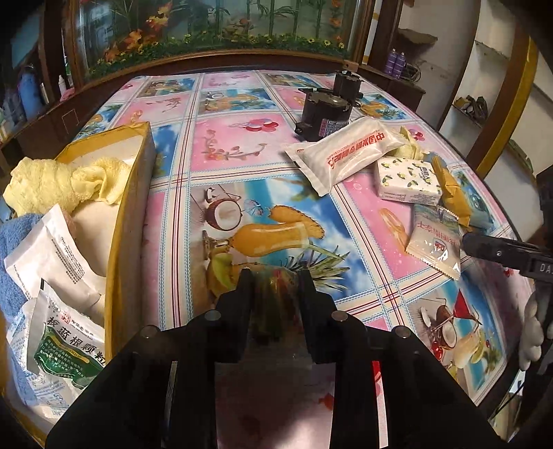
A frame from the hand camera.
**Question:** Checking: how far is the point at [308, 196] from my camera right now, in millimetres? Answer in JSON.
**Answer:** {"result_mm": 190}

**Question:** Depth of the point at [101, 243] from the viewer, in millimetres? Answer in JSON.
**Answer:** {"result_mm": 137}

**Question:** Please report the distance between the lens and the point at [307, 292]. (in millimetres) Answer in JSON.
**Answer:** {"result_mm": 100}

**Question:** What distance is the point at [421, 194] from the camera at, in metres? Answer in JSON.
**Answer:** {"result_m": 0.178}

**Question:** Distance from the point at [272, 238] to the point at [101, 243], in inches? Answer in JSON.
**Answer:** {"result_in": 5.8}

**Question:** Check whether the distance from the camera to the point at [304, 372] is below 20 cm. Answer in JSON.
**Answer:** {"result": true}

